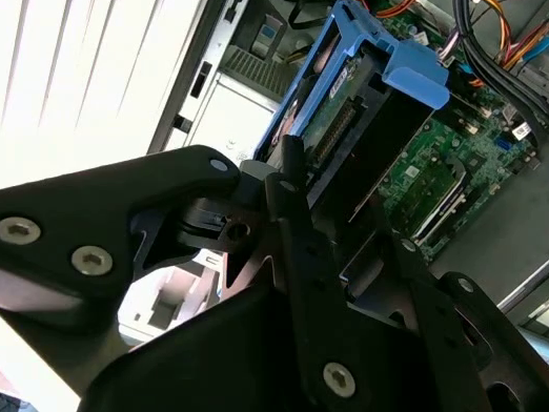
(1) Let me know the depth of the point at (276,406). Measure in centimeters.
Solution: The point at (276,406) sits about 6.6 centimeters away.
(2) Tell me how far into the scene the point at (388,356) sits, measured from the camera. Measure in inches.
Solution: About 3.3 inches.
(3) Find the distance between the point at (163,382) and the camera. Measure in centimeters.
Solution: 6.2 centimeters from the camera.
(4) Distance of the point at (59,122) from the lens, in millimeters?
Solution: The point at (59,122) sits about 492 millimeters away.
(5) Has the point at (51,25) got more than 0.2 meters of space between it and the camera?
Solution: yes
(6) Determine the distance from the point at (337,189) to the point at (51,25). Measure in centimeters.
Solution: They're about 42.7 centimeters apart.
